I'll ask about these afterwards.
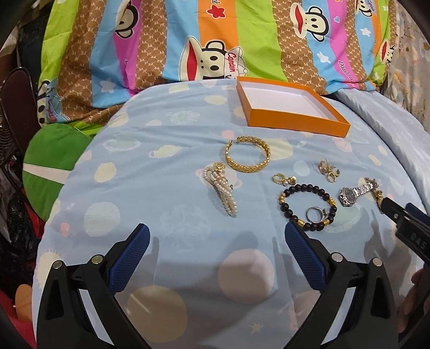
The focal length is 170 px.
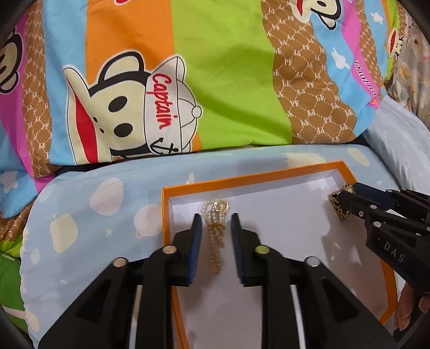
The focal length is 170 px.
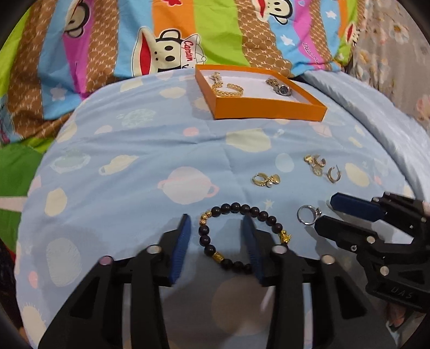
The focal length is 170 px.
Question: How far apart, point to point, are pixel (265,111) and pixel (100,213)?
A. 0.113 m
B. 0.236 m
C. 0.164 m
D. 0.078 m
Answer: B. 0.236 m

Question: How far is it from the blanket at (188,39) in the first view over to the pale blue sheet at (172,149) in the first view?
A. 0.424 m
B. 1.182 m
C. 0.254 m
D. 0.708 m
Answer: A. 0.424 m

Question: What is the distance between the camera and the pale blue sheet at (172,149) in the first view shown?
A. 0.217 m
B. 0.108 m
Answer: A. 0.217 m

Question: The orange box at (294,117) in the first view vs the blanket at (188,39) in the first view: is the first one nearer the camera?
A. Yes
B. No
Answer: A. Yes

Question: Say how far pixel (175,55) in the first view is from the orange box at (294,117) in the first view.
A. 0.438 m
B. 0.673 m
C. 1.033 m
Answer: A. 0.438 m

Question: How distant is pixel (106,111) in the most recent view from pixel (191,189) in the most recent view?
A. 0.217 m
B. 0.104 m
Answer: A. 0.217 m

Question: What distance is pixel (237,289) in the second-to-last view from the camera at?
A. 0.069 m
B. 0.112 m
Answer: B. 0.112 m

